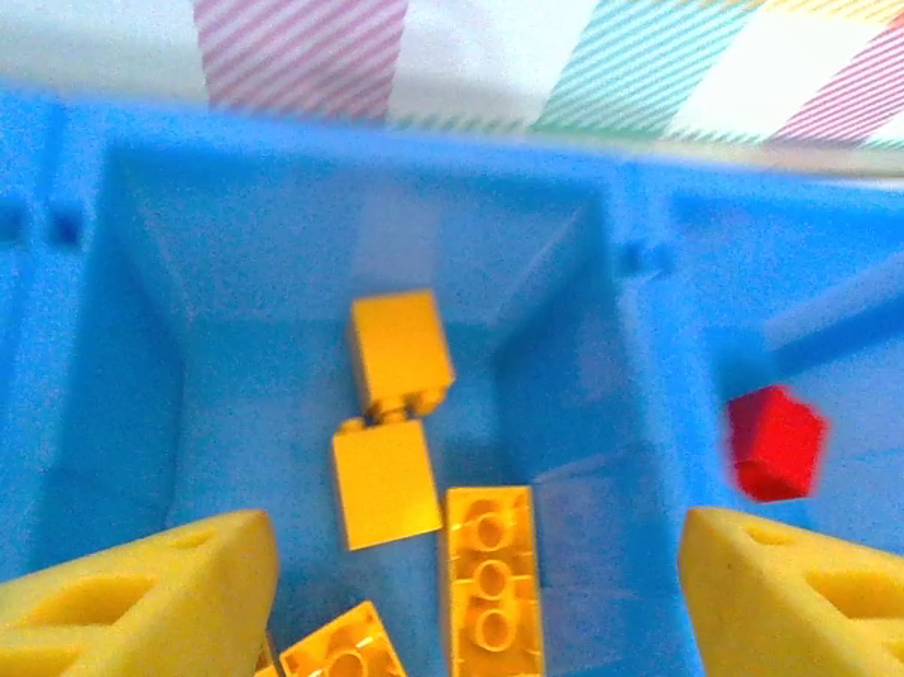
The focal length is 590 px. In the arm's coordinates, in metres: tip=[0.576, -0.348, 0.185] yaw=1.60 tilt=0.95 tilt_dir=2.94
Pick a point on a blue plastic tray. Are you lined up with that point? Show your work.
Blue plastic tray: at (188, 257)
Spot straight below the gripper: (357, 579)
Error right in the picture: about -0.068 m
Error up in the picture: about 0.093 m
Picture right, in the arm's axes = (cos(yaw), sin(yaw)) = (cos(1.60), sin(1.60)) = (-0.029, 1.000)
Picture up, in the arm's axes = (-sin(yaw), cos(yaw)) = (-1.000, -0.029)
Move = error right * picture right + error up * picture up = -0.068 * (-0.029, 1.000) + 0.093 * (-1.000, -0.029) = (-0.091, -0.071) m
Goal = tip + move = (0.576, -0.348) + (-0.091, -0.071) = (0.485, -0.419) m
Distance to move = sqrt((-0.091)^2 + (-0.071)^2) = 0.115 m
Lined up (within 0.02 m)? 0.115 >= 0.02, so no
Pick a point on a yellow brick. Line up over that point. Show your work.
Yellow brick: at (398, 346)
Spot straight below the gripper: (357, 579)
Error right in the picture: about 0.005 m
Error up in the picture: about 0.079 m
Picture right, in the arm's axes = (cos(yaw), sin(yaw)) = (cos(1.60), sin(1.60)) = (-0.029, 1.000)
Picture up, in the arm's axes = (-sin(yaw), cos(yaw)) = (-1.000, -0.029)
Move = error right * picture right + error up * picture up = 0.005 * (-0.029, 1.000) + 0.079 * (-1.000, -0.029) = (-0.079, 0.003) m
Goal = tip + move = (0.576, -0.348) + (-0.079, 0.003) = (0.497, -0.345) m
Distance to move = sqrt((-0.079)^2 + 0.003^2) = 0.079 m
Already lined up (within 0.02 m)? 0.079 >= 0.02, so no
